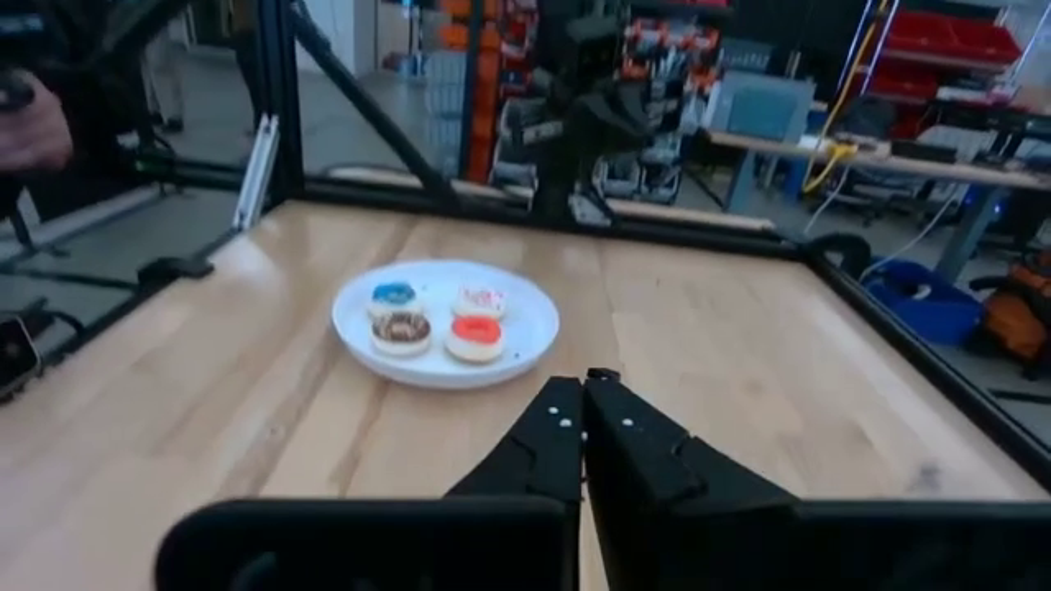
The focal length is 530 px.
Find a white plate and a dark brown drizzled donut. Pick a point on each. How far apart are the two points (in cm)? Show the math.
White plate: pixel (432, 370), depth: about 38.8 cm
Dark brown drizzled donut: pixel (399, 327), depth: about 43.6 cm
Offset across the image: about 4.6 cm
Depth offset = 43.6 - 38.8 = 4.8 cm
Distance = sqrt(offset across the image^2 + depth offset^2) = sqrt(4.6^2 + 4.8^2) = 6.6 cm
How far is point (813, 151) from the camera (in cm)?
216.3
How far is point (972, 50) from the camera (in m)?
3.220
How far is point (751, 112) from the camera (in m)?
2.184
